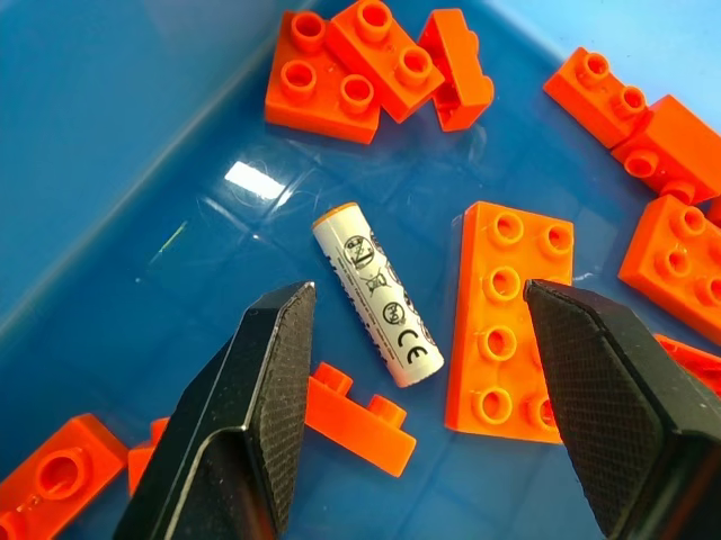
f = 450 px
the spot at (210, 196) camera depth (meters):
0.121
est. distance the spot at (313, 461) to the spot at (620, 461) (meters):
0.070
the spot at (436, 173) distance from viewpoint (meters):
0.140
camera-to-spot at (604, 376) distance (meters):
0.070
